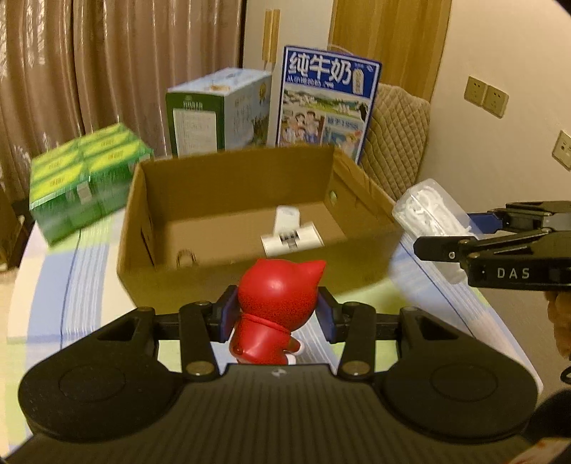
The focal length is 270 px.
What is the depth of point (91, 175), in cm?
37.8
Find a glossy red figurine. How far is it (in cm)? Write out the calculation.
Position in the image: (276, 290)
Opposite edges: (240, 305), (310, 315)
Apparent size = sqrt((310 - 240)^2 + (315 - 305)^2) = 71 px
Physical size ≈ 3.7 cm
Depth = focal length * physical size / apparent size = 270 * 3.7 / 71 = 14.1 cm
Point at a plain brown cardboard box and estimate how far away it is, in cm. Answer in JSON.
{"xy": [199, 215], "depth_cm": 45.5}
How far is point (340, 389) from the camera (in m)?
0.053
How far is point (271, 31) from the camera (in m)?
0.795
